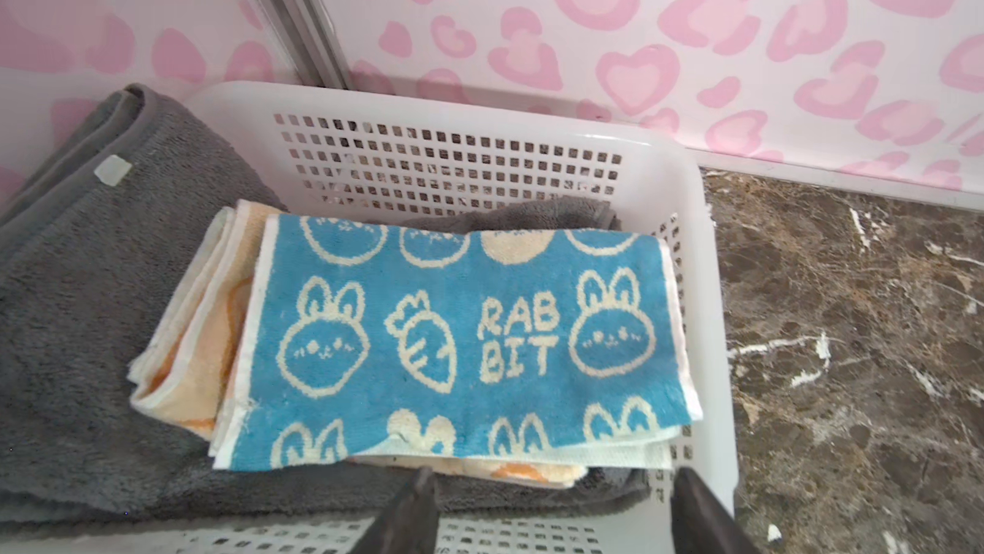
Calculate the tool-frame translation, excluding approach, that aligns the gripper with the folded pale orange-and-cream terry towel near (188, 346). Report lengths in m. left by 0.175 m; down by 0.040 m
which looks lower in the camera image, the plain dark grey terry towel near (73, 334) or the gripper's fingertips the gripper's fingertips
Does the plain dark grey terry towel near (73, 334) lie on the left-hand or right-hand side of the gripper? left
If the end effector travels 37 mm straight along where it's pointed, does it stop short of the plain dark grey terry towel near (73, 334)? yes
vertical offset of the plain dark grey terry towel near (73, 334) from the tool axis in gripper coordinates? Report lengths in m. down by 0.022 m
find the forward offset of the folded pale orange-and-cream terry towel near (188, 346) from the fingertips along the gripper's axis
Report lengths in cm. approx. 10.2 cm
